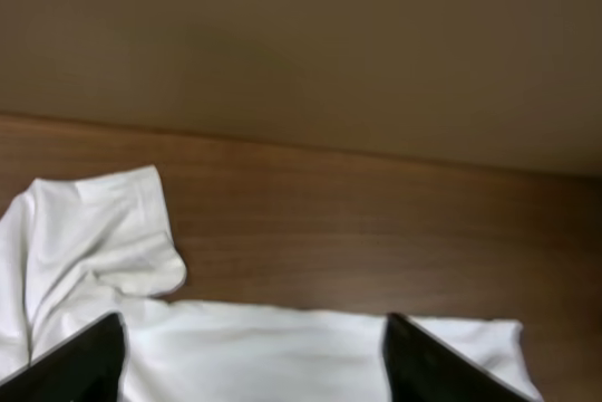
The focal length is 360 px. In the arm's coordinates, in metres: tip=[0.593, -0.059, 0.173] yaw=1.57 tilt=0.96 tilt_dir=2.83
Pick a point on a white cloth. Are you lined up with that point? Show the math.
White cloth: at (76, 261)
Going straight down, the gripper lands at: (147, 354)
Offset right in the image ≈ -0.056 m
Offset up in the image ≈ 0.058 m
Image right, in the arm's axes = (cos(yaw), sin(yaw)) = (cos(1.57), sin(1.57)) = (0.001, 1.000)
Image up, in the arm's axes = (-sin(yaw), cos(yaw)) = (-1.000, 0.001)
Move = offset right × image right + offset up × image up = -0.056 × (0.001, 1.000) + 0.058 × (-1.000, 0.001) = (-0.058, -0.056) m
New position = tip + move = (0.593, -0.059) + (-0.058, -0.056) = (0.535, -0.115) m
Length of the move = √((-0.058)² + (-0.056)²) = 0.081 m
Lined up (within 0.02 m)? 0.081 ≥ 0.02, so no
